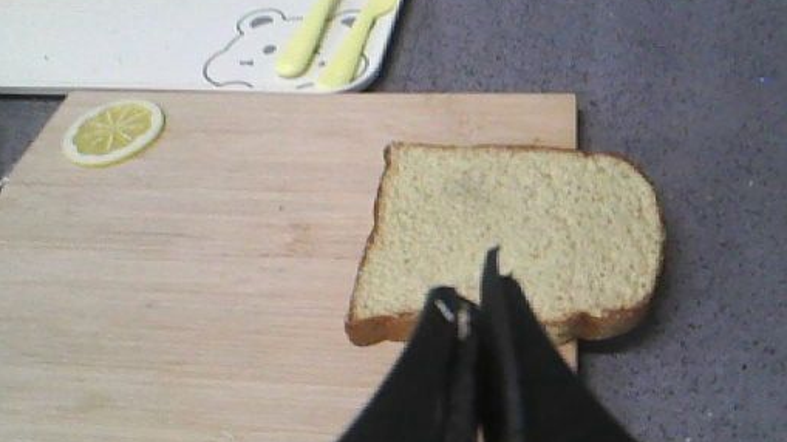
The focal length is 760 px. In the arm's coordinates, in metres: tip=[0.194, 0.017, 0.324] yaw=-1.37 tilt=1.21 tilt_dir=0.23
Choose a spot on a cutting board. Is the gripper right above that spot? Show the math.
Cutting board: pixel (163, 291)
Spot straight below the gripper: below the picture
Error right in the picture ≈ -0.172 m
Error up in the picture ≈ 0.166 m
Picture right, in the arm's axes = (cos(yaw), sin(yaw)) = (cos(-1.37), sin(-1.37)) = (0.199, -0.980)
Picture up, in the arm's axes = (-sin(yaw), cos(yaw)) = (0.980, 0.199)
Move = error right × picture right + error up × picture up = -0.172 × (0.199, -0.980) + 0.166 × (0.980, 0.199) = (0.128, 0.202) m
Target = tip + move = (0.194, 0.017) + (0.128, 0.202) = (0.322, 0.219) m
Distance to move = √(0.128² + 0.202²) = 0.239 m
Lined up (within 0.02 m)? 0.239 ≥ 0.02, so no
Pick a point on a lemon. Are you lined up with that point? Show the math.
Lemon: pixel (107, 135)
Spot straight below the gripper: below the picture
Error right in the picture ≈ -0.237 m
Error up in the picture ≈ 0.279 m
Picture right, in the arm's axes = (cos(yaw), sin(yaw)) = (cos(-1.37), sin(-1.37)) = (0.199, -0.980)
Picture up, in the arm's axes = (-sin(yaw), cos(yaw)) = (0.980, 0.199)
Move = error right × picture right + error up × picture up = -0.237 × (0.199, -0.980) + 0.279 × (0.980, 0.199) = (0.226, 0.288) m
Target = tip + move = (0.194, 0.017) + (0.226, 0.288) = (0.420, 0.305) m
Distance to move = √(0.226² + 0.288²) = 0.366 m
Lined up (within 0.02 m)? 0.366 ≥ 0.02, so no
